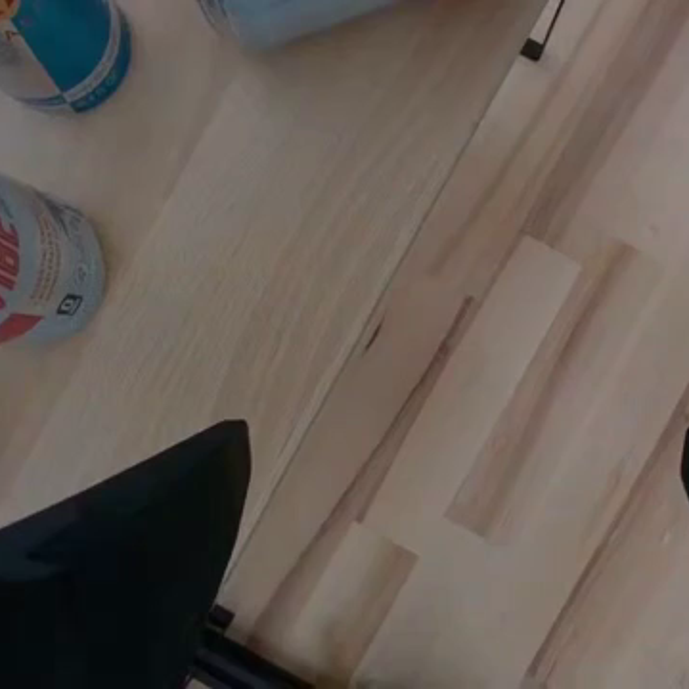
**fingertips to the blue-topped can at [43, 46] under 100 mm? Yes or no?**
no

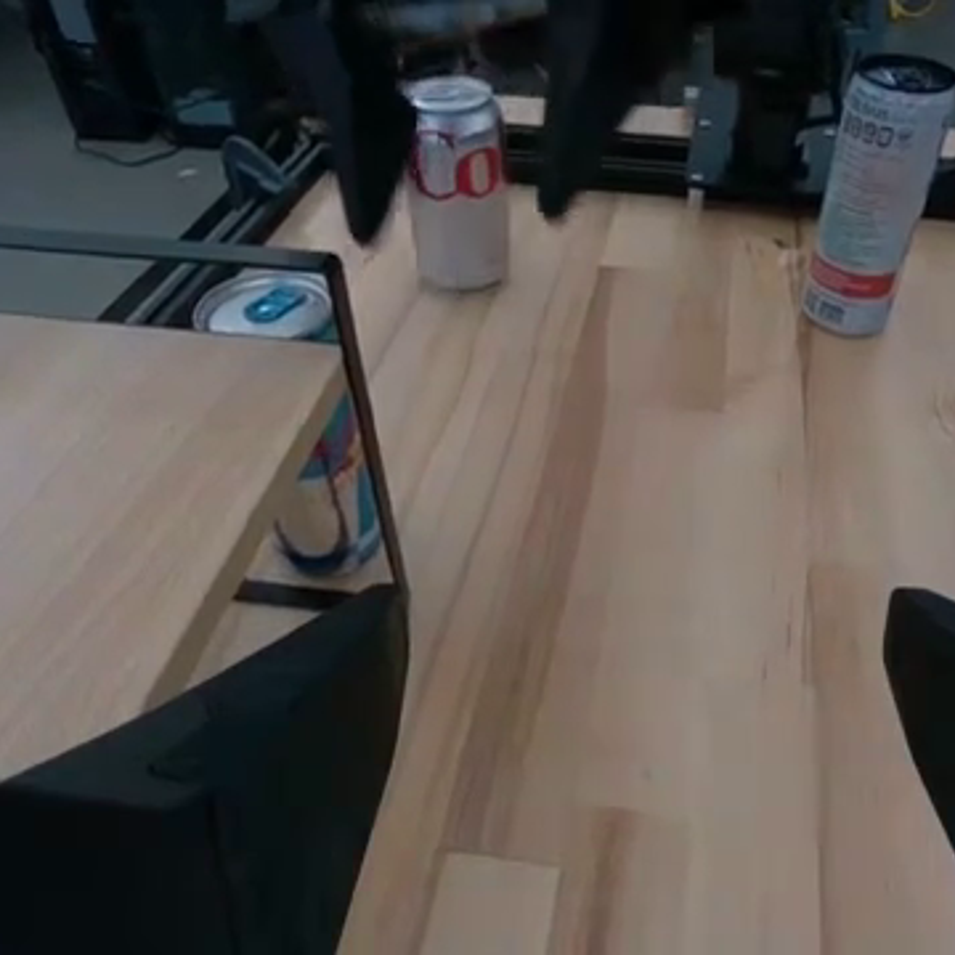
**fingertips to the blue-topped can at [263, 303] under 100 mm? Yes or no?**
no

